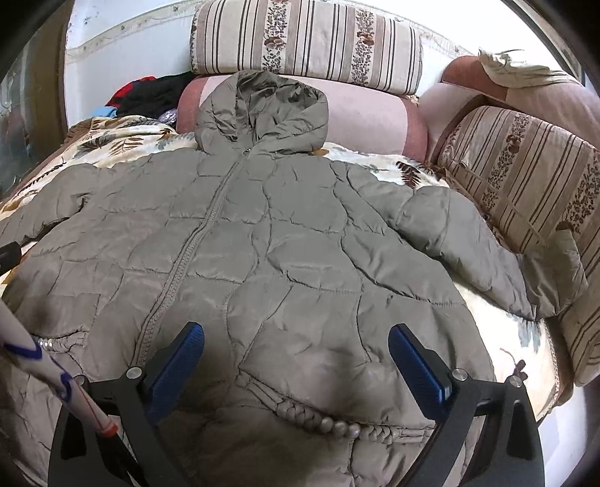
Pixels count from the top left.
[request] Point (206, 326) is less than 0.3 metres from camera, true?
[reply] yes
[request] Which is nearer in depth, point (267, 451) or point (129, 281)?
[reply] point (267, 451)
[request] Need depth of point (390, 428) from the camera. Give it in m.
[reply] 0.107 metres
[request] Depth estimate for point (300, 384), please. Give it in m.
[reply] 0.123 metres
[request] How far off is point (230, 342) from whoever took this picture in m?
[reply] 0.135 metres
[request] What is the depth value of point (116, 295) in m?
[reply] 0.142 metres
